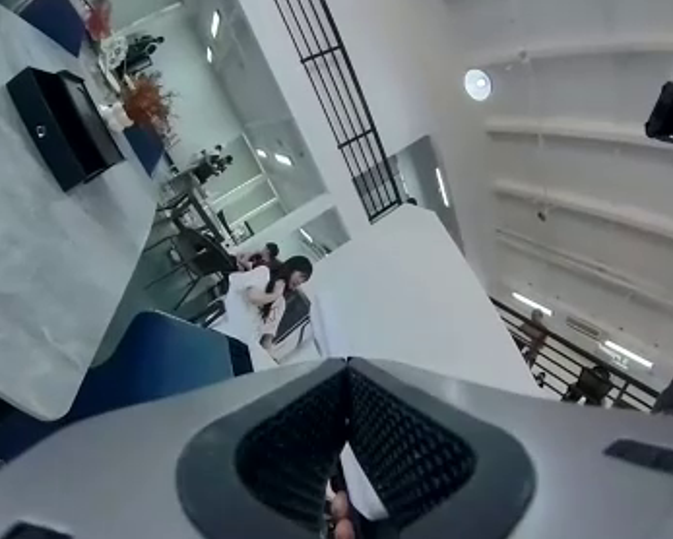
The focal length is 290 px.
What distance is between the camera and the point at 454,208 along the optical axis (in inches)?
238.33

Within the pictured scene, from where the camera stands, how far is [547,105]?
3.876 m

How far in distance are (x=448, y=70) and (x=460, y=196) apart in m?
2.656

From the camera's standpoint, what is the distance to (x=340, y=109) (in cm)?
421.2

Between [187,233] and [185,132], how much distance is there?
396.7 centimetres

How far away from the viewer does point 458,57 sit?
428.5cm

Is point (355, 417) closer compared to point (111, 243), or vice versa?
point (355, 417)

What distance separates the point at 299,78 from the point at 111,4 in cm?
365.0

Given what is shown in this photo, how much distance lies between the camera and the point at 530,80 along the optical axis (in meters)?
3.805

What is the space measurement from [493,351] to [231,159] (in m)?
5.455

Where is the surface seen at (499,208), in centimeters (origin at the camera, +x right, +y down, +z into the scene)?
(385.1, -133.9, 628.1)

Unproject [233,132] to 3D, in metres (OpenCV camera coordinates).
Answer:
(-2.143, -2.755, 5.408)

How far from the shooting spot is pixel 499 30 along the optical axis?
3.483 meters

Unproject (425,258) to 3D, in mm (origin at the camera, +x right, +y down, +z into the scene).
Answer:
(1234, -128, 3987)

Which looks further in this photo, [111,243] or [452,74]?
[452,74]

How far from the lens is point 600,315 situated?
17.630 ft

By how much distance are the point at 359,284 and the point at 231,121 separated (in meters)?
4.299

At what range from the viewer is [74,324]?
0.315 meters

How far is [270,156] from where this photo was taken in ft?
17.630

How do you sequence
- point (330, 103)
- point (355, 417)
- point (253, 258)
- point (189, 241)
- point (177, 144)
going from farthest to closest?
1. point (177, 144)
2. point (330, 103)
3. point (253, 258)
4. point (189, 241)
5. point (355, 417)

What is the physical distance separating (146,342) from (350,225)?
4.758 metres

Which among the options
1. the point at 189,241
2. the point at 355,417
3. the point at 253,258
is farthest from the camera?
the point at 253,258

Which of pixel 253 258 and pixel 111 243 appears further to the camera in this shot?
pixel 253 258
